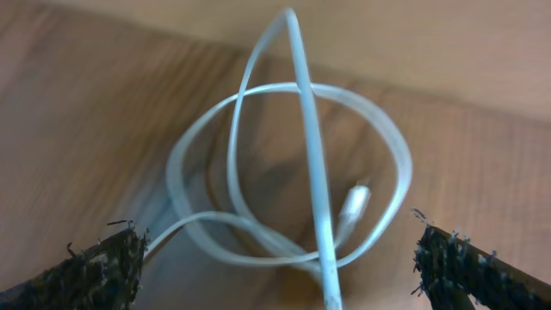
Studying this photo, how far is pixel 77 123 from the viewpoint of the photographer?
202 mm

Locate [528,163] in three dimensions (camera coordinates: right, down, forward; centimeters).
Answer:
(14.1, 0.5, 15.3)

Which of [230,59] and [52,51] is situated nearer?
[230,59]

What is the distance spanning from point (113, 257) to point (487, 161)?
0.186 meters

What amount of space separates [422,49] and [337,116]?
2.57 inches

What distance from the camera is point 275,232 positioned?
6.23 inches

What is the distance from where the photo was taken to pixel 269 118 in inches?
7.19

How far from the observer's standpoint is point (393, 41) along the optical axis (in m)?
0.176

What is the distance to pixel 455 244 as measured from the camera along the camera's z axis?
0.246ft

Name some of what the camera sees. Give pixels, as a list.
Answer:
- white cable [307,129]

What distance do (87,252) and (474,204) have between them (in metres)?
0.176

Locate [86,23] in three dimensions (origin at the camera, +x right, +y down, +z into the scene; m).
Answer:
(-0.158, -0.110, 0.235)

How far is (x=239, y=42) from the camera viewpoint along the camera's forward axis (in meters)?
0.204

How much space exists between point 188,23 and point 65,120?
0.382 feet

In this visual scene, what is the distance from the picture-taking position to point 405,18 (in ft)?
0.567

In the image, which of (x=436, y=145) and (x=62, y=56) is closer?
(x=436, y=145)

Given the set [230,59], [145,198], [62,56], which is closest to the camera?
[145,198]

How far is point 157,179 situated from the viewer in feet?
0.587
